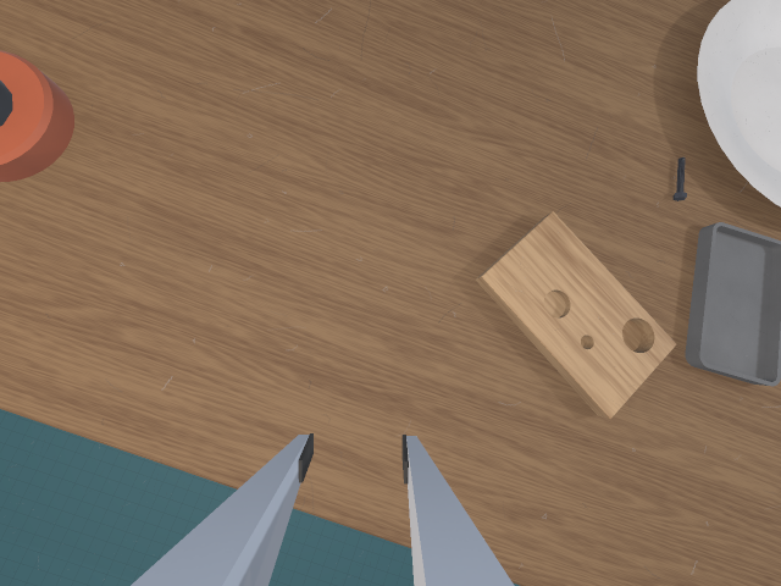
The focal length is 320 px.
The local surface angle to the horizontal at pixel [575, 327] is 0 deg.
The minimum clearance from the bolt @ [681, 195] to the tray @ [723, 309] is 1 in.
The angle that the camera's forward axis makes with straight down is 10 deg.
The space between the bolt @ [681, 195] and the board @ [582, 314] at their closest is 4 in.
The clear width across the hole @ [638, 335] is 1 in.
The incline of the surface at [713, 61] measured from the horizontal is 17 deg.
